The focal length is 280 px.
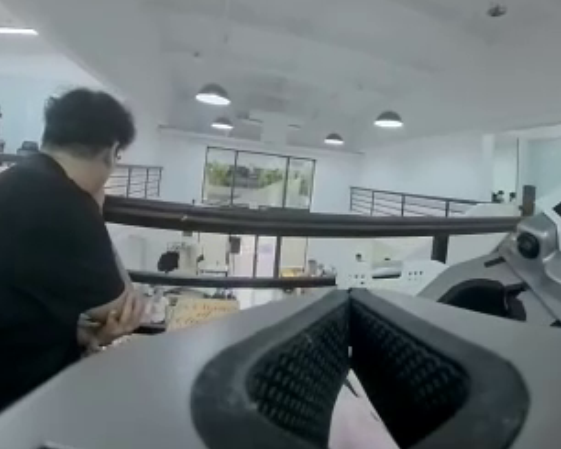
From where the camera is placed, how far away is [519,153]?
3.496 meters

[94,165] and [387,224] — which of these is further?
[387,224]

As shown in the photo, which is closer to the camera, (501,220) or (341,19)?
(501,220)

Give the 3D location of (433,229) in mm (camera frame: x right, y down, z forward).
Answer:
(596, 45, 1003)

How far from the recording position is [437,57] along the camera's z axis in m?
3.433

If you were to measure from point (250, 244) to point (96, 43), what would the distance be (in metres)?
5.686

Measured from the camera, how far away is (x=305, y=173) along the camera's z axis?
6710mm

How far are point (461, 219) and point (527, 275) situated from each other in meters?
1.094

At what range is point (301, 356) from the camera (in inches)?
3.40

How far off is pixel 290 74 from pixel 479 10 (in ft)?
11.200

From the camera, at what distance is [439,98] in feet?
13.090

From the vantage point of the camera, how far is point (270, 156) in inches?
261.39

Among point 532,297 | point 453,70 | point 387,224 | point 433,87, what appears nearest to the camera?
point 532,297

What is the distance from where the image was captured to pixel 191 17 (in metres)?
3.389

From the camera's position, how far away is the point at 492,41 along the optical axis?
2.672m

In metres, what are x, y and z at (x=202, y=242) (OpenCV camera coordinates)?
(-1.990, 0.500, 7.351)

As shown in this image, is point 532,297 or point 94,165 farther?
point 94,165

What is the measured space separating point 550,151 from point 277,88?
5.300m

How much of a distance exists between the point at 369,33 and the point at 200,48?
9.606 feet

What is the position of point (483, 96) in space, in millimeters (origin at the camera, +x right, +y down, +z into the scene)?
(3084, -1846, 3181)

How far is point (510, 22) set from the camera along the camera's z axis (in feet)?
7.165

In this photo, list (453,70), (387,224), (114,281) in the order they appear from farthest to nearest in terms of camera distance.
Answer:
(453,70), (387,224), (114,281)

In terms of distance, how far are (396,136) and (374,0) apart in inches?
120.35
